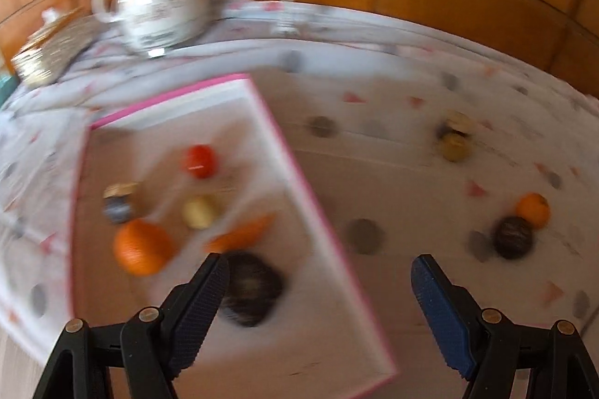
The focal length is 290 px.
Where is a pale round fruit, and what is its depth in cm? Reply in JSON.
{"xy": [201, 211], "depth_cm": 18.9}
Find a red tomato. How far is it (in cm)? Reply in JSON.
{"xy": [200, 160], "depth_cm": 21.8}
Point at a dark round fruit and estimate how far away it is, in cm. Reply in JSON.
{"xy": [252, 287], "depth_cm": 15.6}
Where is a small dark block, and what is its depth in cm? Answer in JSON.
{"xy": [119, 204], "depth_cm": 17.6}
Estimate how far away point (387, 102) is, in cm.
32.2
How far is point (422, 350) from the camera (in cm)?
16.0
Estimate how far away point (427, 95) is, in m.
0.343
